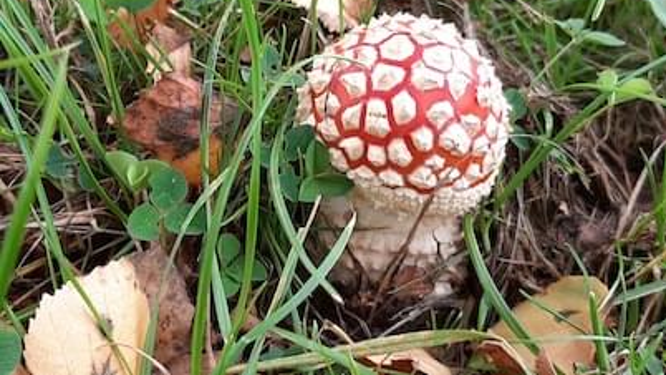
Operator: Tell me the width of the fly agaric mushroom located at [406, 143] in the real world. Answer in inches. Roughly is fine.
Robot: 2 in.
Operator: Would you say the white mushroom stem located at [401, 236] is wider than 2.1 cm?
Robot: Yes.
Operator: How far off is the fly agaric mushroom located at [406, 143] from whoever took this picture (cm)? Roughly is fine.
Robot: 38 cm.
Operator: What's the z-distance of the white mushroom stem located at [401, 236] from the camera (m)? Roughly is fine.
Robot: 0.41 m.
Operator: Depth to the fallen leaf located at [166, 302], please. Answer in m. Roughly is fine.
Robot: 0.37 m.
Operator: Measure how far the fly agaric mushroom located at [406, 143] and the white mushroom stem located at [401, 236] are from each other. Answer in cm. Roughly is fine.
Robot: 4 cm.
